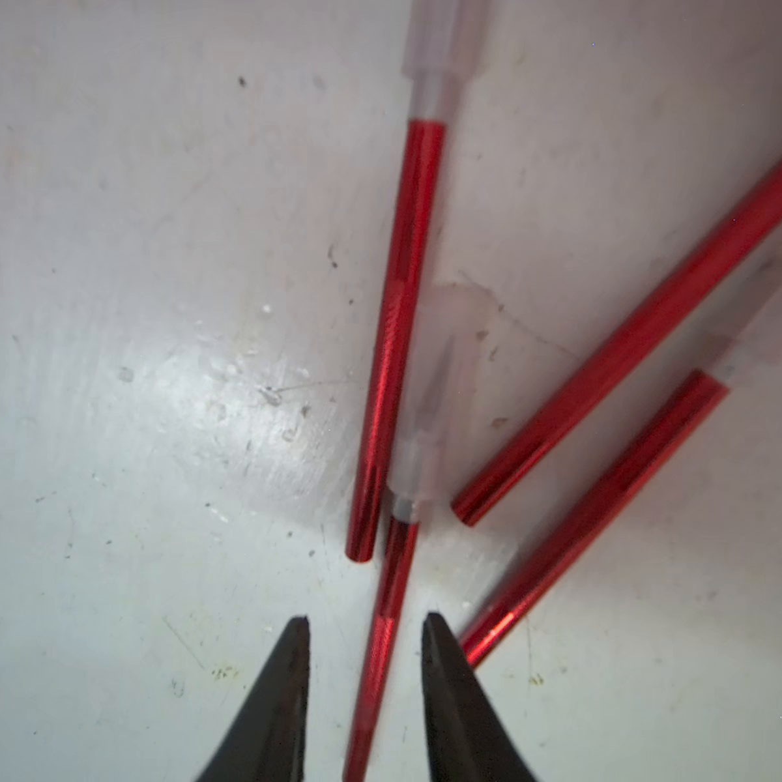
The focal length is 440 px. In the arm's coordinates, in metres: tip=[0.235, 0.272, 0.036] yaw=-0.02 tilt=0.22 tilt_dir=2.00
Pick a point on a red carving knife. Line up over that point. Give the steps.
Red carving knife: at (385, 644)
Going straight down, the gripper lands at: (380, 566)
Gap right in the picture ~ 0.001 m
Gap up in the picture ~ -0.025 m
Picture right, in the arm's axes = (cos(yaw), sin(yaw)) = (cos(-0.02), sin(-0.02)) = (1.000, -0.020)
Picture up, in the arm's axes = (-sin(yaw), cos(yaw)) = (0.020, 1.000)
Move = gap right * picture right + gap up * picture up = 0.001 * (1.000, -0.020) + (-0.025) * (0.020, 1.000) = (0.001, -0.025) m
Target = tip + move = (0.235, 0.272) + (0.001, -0.025) = (0.236, 0.247) m
Distance to move = sqrt(0.001**2 + (-0.025)**2) = 0.025 m
Lined up to begin with (within 0.02 m)? 0.025 >= 0.02, so no
